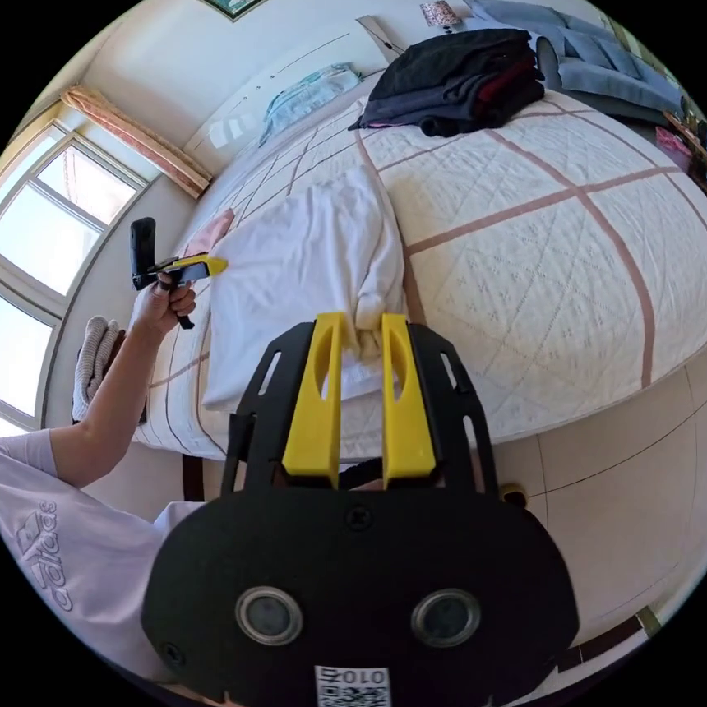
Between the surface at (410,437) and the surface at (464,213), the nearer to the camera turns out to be the surface at (410,437).
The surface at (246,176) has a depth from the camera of 0.898 m.
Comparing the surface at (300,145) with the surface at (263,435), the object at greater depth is the surface at (300,145).
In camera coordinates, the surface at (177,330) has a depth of 0.557 m.
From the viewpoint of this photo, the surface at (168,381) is 0.495 m away.
